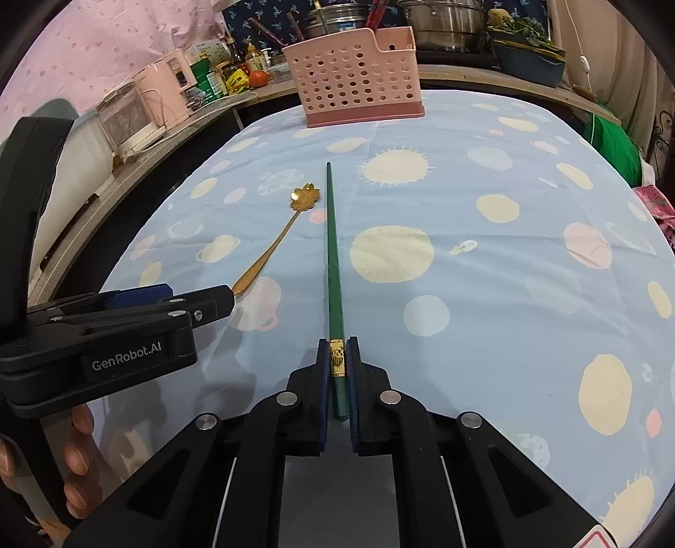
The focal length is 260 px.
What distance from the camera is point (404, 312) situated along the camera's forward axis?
0.135 m

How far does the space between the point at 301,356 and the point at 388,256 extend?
80 millimetres

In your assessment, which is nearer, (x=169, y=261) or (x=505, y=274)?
(x=505, y=274)

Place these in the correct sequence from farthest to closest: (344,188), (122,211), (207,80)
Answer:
(207,80) > (122,211) > (344,188)

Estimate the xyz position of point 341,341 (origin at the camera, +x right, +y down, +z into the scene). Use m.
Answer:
(0.001, 0.029, 0.127)

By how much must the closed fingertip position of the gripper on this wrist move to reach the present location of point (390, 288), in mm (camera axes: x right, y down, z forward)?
(27, -33, 17)

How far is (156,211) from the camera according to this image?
12.72 inches

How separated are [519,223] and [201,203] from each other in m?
0.329

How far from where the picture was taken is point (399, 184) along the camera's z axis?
0.671ft

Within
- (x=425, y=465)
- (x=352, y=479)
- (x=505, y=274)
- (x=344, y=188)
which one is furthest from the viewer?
(x=344, y=188)

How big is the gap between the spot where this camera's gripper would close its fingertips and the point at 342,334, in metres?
0.011

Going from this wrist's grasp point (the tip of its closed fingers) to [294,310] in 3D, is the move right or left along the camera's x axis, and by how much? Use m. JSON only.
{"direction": "left", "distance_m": 0.028}

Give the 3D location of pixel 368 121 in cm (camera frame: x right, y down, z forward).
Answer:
(4.1, -23.1, 32.1)

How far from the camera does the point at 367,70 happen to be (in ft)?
0.868

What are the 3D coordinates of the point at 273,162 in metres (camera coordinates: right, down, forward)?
(-0.082, -0.151, 0.295)

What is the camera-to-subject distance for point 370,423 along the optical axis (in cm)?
6.8

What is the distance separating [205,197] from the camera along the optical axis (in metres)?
0.288

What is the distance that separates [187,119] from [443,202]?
2.506ft

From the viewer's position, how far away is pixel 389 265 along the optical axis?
156 mm

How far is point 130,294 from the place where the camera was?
13.7 cm

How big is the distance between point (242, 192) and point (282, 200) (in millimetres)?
68

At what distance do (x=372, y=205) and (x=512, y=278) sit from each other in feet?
0.380

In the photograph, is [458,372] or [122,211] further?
[122,211]

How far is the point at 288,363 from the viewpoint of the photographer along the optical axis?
0.132 metres

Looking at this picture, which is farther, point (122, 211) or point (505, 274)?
point (122, 211)

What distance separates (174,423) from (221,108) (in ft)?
1.926

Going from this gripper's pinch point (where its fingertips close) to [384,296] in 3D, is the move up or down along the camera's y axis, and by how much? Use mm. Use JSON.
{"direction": "up", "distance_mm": 29}
